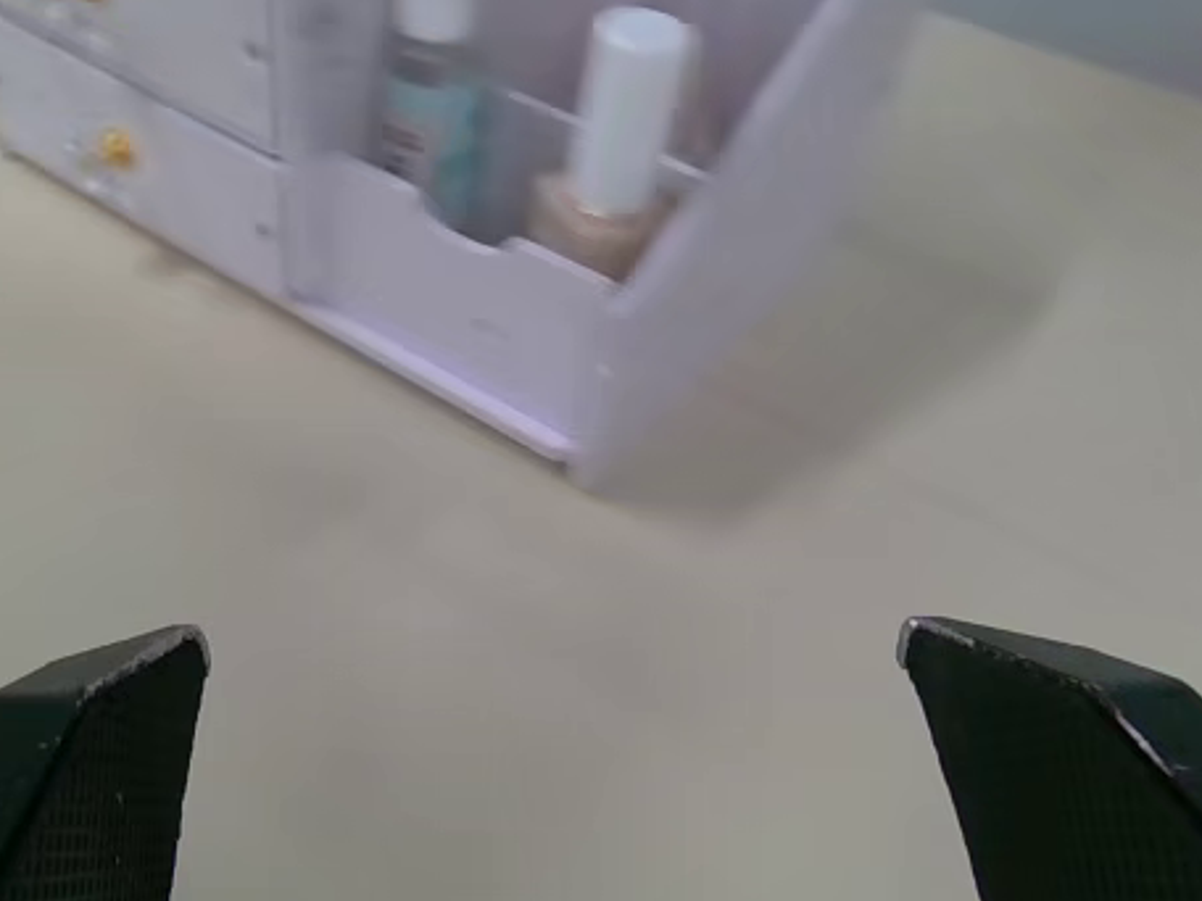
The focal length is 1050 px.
Does the white cap @ x=639, y=51 have a width smaller than 1.7 in?
Answer: yes
Is the white cap @ x=639, y=51 down or up from the tall squarish beige-liquid bottle, going by the image?
Answer: up
